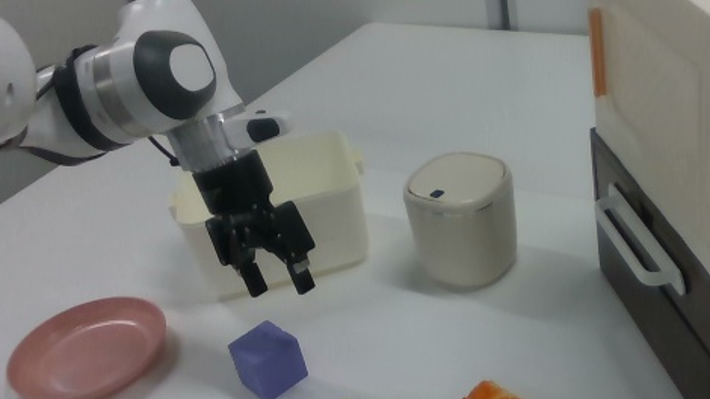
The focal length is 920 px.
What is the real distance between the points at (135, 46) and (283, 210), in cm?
22.7
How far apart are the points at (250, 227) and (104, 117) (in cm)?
20.2
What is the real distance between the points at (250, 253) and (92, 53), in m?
0.30
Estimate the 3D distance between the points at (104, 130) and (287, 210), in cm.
20.2
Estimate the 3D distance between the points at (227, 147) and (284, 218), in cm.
9.6
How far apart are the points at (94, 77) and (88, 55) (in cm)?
3.5
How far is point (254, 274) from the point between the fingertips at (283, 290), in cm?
4.9
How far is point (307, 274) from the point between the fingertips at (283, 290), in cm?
5.9
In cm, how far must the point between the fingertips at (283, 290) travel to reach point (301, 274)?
6.1
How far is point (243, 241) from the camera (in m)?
1.04
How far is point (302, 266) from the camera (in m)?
1.01
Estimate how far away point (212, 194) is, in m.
0.99
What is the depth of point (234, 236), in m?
1.03
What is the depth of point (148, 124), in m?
0.88
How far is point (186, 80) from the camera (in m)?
0.89
